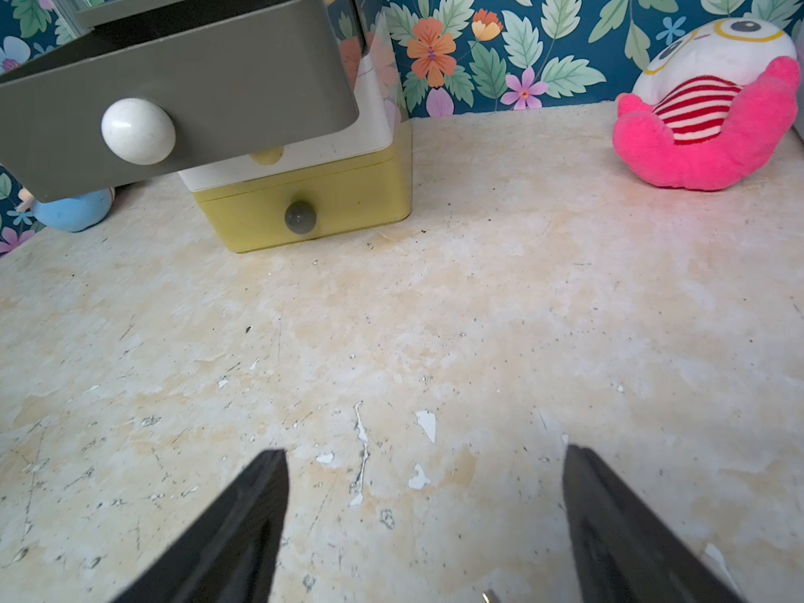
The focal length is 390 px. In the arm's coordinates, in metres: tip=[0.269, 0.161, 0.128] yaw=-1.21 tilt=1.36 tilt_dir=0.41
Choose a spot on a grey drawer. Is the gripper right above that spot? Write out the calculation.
Grey drawer: pixel (222, 45)
Going straight down, the gripper lands at: (479, 600)
Gap right in the picture ≈ -0.074 m
Gap up in the picture ≈ 0.149 m
Picture right, in the arm's axes = (cos(yaw), sin(yaw)) = (cos(-1.21), sin(-1.21)) = (0.353, -0.936)
Picture up, in the arm's axes = (-sin(yaw), cos(yaw)) = (0.936, 0.353)
Move = gap right · picture right + gap up · picture up = -0.074 · (0.353, -0.936) + 0.149 · (0.936, 0.353) = (0.113, 0.122) m
Goal = tip + move = (0.269, 0.161) + (0.113, 0.122) = (0.382, 0.283) m
Distance to move = √(0.113² + 0.122²) = 0.166 m
Lined up (within 0.02 m)? 0.166 ≥ 0.02, so no
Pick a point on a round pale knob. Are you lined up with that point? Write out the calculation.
Round pale knob: pixel (138, 128)
Going straight down, the gripper lands at: (479, 600)
Gap right in the picture ≈ -0.121 m
Gap up in the picture ≈ 0.130 m
Picture right, in the arm's axes = (cos(yaw), sin(yaw)) = (cos(-1.21), sin(-1.21)) = (0.353, -0.936)
Picture up, in the arm's axes = (-sin(yaw), cos(yaw)) = (0.936, 0.353)
Move = gap right · picture right + gap up · picture up = -0.121 · (0.353, -0.936) + 0.130 · (0.936, 0.353) = (0.079, 0.159) m
Goal = tip + move = (0.269, 0.161) + (0.079, 0.159) = (0.348, 0.320) m
Distance to move = √(0.079² + 0.159²) = 0.178 m
Lined up (within 0.02 m)? 0.178 ≥ 0.02, so no
